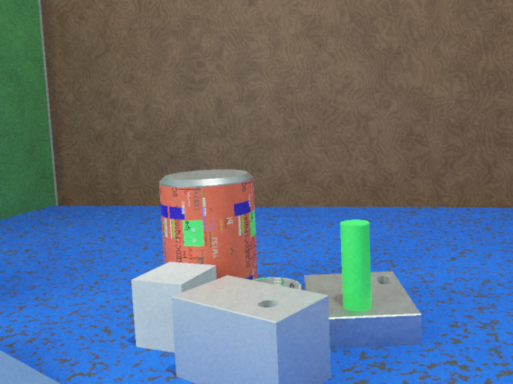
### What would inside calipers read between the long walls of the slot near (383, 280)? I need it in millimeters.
10 mm

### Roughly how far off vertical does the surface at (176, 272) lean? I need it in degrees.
90°

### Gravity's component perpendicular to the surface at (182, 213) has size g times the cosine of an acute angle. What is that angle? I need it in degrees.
90°

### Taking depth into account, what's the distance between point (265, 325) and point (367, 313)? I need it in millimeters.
107 mm

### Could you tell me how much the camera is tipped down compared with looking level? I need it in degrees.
8°

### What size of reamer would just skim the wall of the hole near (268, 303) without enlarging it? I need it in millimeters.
12 mm

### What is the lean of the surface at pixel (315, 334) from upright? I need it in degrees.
0°

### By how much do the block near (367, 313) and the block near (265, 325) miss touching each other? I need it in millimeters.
26 mm

